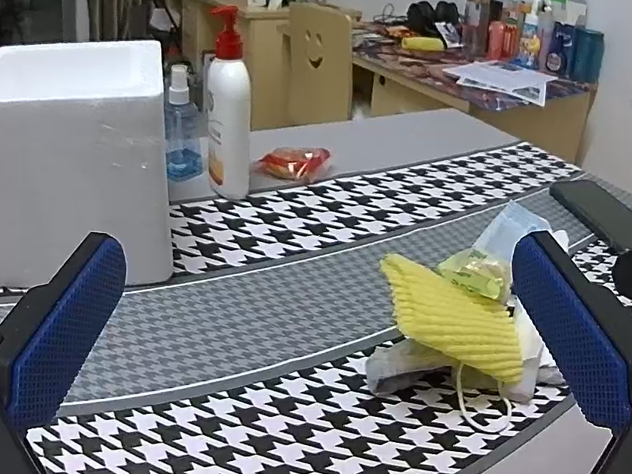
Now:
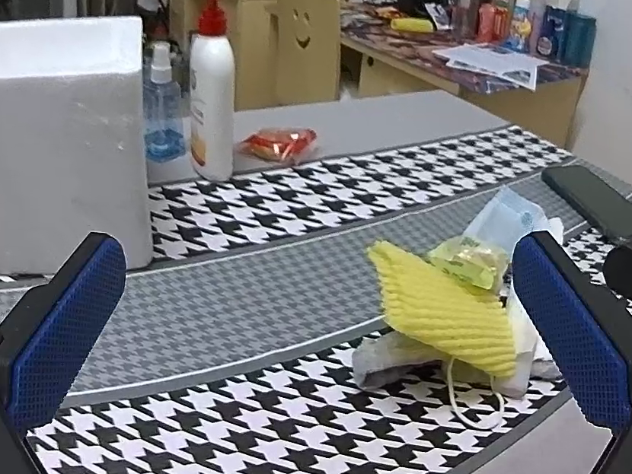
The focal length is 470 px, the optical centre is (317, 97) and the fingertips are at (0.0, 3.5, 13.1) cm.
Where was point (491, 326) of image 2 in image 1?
[498, 333]
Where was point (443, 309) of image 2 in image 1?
[452, 317]
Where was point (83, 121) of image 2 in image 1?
[109, 143]
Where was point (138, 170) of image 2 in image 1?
[161, 189]
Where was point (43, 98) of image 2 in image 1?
[69, 120]
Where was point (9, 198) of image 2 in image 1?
[35, 214]
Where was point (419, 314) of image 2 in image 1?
[429, 321]
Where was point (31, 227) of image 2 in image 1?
[52, 243]
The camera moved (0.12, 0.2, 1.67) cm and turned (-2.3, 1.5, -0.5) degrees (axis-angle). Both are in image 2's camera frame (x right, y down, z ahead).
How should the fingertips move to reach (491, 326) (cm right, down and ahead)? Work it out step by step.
Match in image 1: (498, 333)
Lens distortion: too large to triangulate
Estimated depth ~ 24.1 cm
Right of the camera ~ 10.3 cm
Down from the camera ~ 13.5 cm
From the fingertips = (right, down, depth) - fingertips = (10.3, 13.5, 24.1) - (0.0, 3.5, 13.1) = (10.3, 10.0, 11.0) cm
Between the fingers? no
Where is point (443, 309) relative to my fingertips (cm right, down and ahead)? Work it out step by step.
Match in image 1: (452, 317)
Lens distortion: too large to triangulate
Estimated depth ~ 21.8 cm
Right of the camera ~ 6.5 cm
Down from the camera ~ 10.9 cm
From the fingertips = (right, down, depth) - fingertips = (6.5, 10.9, 21.8) - (0.0, 3.5, 13.1) = (6.5, 7.4, 8.7) cm
Between the fingers? no
